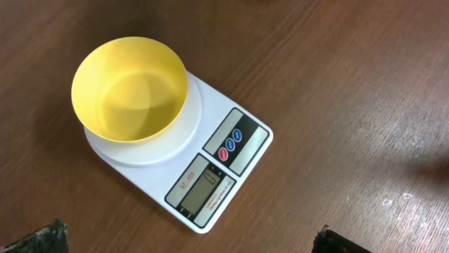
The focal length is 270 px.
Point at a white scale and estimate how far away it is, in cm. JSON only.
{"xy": [189, 167], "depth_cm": 31.0}
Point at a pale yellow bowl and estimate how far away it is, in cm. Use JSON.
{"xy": [131, 82], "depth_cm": 31.8}
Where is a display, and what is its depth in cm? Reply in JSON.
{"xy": [208, 180], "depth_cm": 30.9}
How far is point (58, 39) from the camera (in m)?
0.392
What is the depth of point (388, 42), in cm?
38.0
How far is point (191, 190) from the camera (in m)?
0.305
